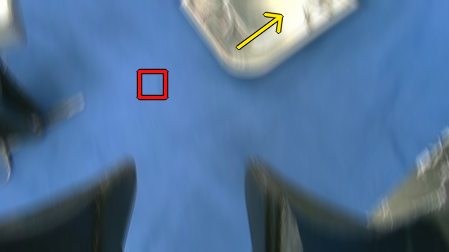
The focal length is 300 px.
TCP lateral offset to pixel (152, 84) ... Left 4 centimeters.
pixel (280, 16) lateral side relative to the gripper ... Right.
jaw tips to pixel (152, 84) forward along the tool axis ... 15 centimeters.
